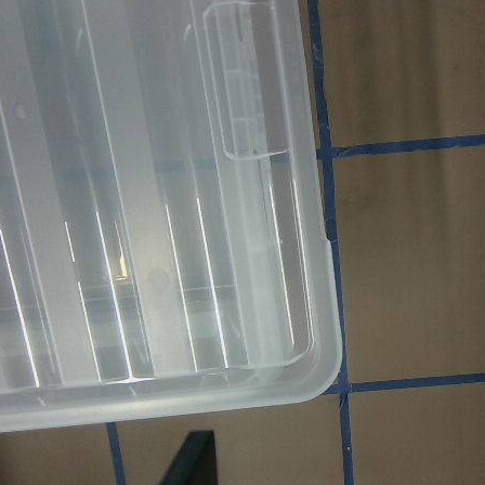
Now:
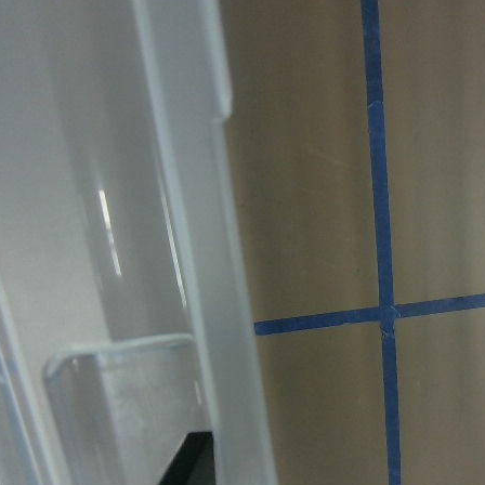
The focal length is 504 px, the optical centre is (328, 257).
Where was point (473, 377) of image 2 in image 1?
out of view
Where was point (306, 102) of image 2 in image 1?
out of view
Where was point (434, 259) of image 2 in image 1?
out of view
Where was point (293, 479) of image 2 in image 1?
out of view
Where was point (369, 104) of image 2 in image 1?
out of view
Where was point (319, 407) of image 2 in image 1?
out of view
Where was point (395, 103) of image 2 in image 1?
out of view
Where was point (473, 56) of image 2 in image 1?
out of view
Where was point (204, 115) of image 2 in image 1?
out of view
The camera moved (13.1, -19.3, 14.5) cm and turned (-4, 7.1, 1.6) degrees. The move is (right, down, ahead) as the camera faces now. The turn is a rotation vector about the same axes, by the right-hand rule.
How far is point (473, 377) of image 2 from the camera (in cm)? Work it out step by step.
In image 1: out of view, so can't triangulate
Depth: about 36.3 cm
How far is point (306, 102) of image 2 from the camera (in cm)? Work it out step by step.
In image 1: out of view, so can't triangulate
Depth: about 29.6 cm
